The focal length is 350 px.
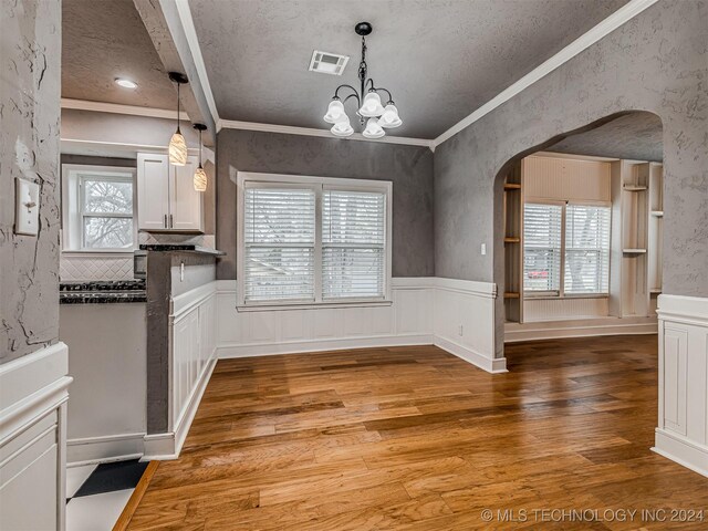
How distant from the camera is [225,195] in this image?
4.08 meters

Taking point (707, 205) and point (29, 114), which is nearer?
point (29, 114)

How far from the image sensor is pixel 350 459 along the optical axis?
204 centimetres

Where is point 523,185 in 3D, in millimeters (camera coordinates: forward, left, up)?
(4805, -2327, 1099)

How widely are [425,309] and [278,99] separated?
3097mm

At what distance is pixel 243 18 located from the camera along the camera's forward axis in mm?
2367

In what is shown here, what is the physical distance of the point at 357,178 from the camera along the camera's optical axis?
4.46 meters

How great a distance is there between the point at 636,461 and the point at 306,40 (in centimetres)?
347

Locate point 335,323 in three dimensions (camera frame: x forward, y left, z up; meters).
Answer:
(4.43, 0.23, -0.73)

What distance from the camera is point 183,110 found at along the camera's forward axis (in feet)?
11.2

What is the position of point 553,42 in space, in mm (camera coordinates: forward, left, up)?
(2596, -1478, 1650)

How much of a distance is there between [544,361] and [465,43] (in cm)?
337

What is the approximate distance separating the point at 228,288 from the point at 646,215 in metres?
6.17

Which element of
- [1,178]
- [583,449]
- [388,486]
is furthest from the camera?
[583,449]

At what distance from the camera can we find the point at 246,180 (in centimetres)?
412

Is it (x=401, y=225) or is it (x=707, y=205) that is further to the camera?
(x=401, y=225)

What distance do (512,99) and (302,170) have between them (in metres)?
2.38

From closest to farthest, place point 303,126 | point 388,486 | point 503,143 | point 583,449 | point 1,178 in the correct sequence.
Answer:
point 1,178 → point 388,486 → point 583,449 → point 503,143 → point 303,126

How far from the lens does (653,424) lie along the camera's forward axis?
2.45 m

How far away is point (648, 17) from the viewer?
2.12m

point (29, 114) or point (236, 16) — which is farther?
point (236, 16)

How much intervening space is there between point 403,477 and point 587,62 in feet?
9.95

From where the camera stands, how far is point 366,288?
4562 mm
